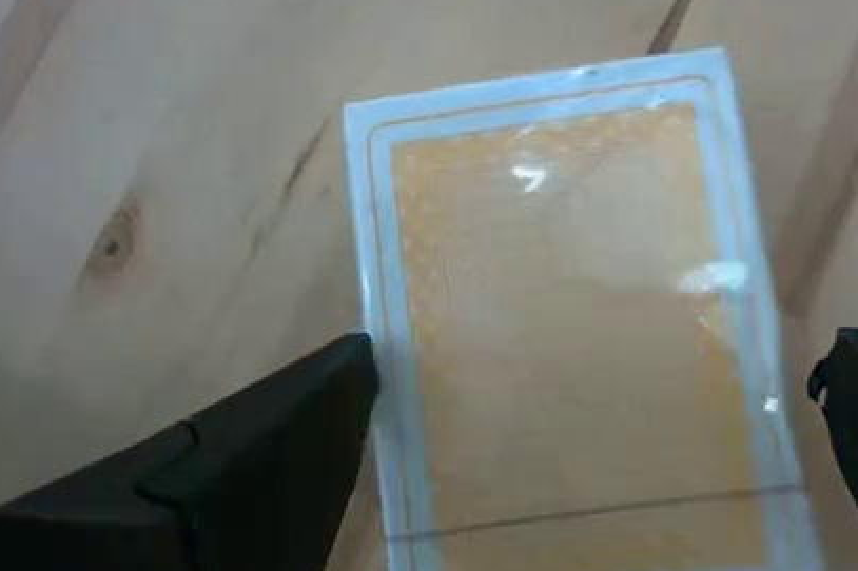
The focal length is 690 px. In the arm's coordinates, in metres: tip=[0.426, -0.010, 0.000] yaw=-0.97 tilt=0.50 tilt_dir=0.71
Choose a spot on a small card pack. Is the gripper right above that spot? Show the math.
Small card pack: at (576, 329)
Spot straight below the gripper: (594, 359)
Offset right in the image: about -0.002 m
Offset up in the image: about 0.004 m
Image right, in the arm's axes = (cos(yaw), sin(yaw)) = (cos(-0.97), sin(-0.97)) = (0.565, -0.825)
Image up, in the arm's axes = (-sin(yaw), cos(yaw)) = (0.825, 0.565)
Move = offset right * image right + offset up * image up = -0.002 * (0.565, -0.825) + 0.004 * (0.825, 0.565) = (0.002, 0.004) m
Target = tip + move = (0.426, -0.010) + (0.002, 0.004) = (0.428, -0.006) m
Distance to move = sqrt(0.002^2 + 0.004^2) = 0.004 m
Lined up (within 0.02 m)? 0.004 < 0.02, so yes
